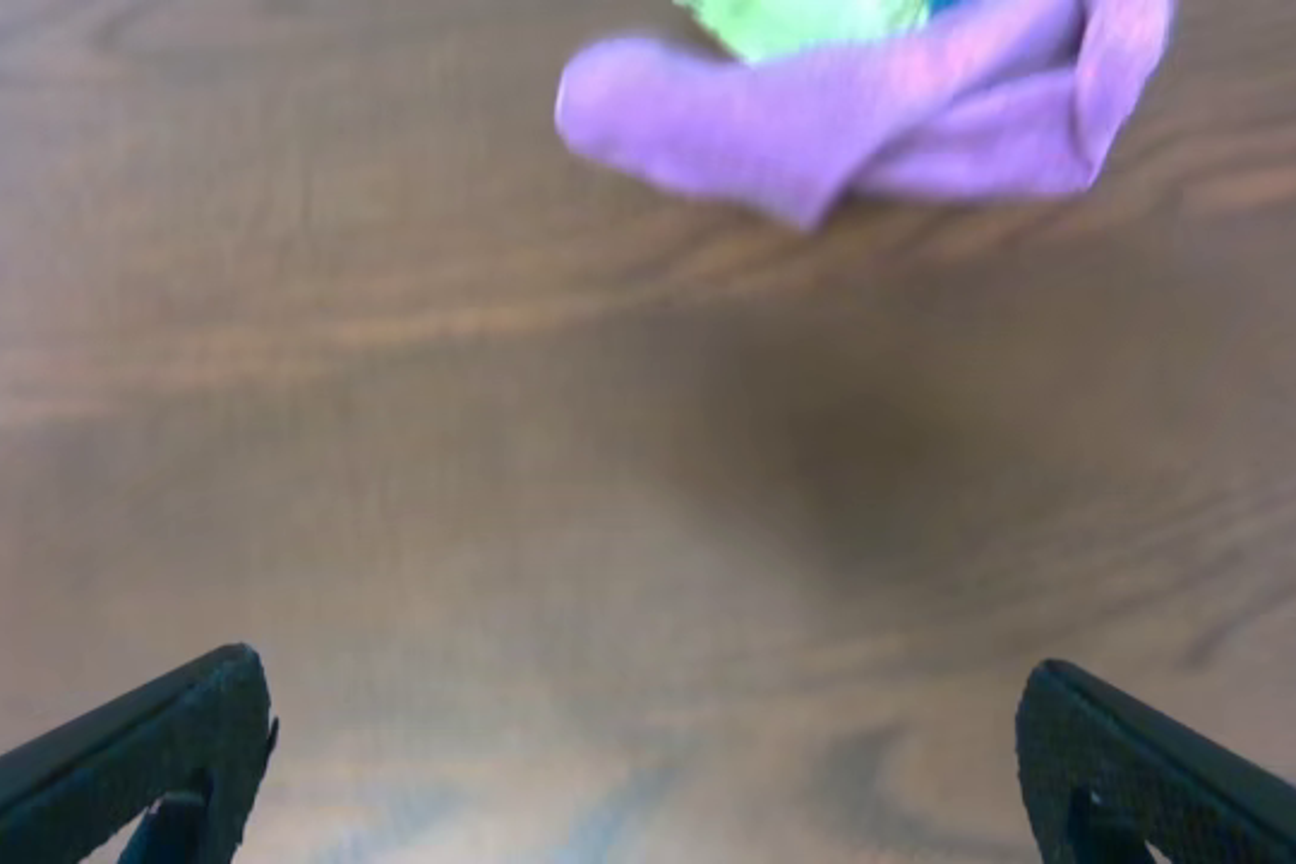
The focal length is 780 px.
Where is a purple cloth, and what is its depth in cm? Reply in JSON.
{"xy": [973, 109], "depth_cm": 29.2}
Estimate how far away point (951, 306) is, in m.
0.323
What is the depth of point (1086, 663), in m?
0.267
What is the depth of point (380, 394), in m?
0.334
